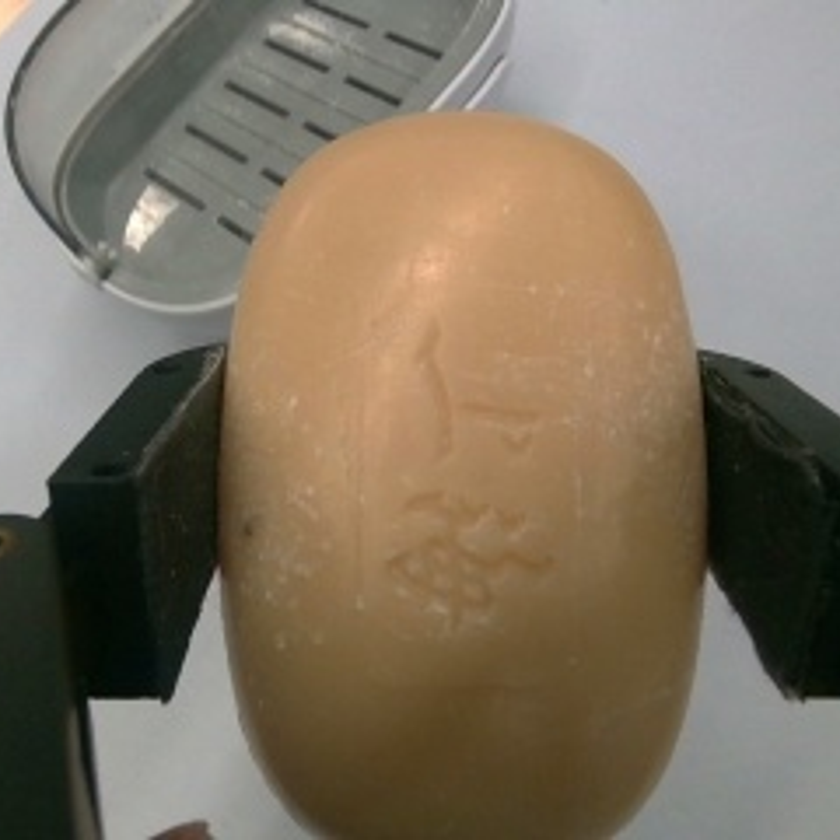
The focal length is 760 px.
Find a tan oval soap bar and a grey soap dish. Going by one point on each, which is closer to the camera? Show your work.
Tan oval soap bar: at (463, 446), depth ≈ 8.0 cm
Grey soap dish: at (176, 96), depth ≈ 20.6 cm
Comparison: 8.0 < 20.6
Closer to the camera: tan oval soap bar
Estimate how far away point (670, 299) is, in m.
0.093
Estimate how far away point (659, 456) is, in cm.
8.6
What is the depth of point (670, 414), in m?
0.088
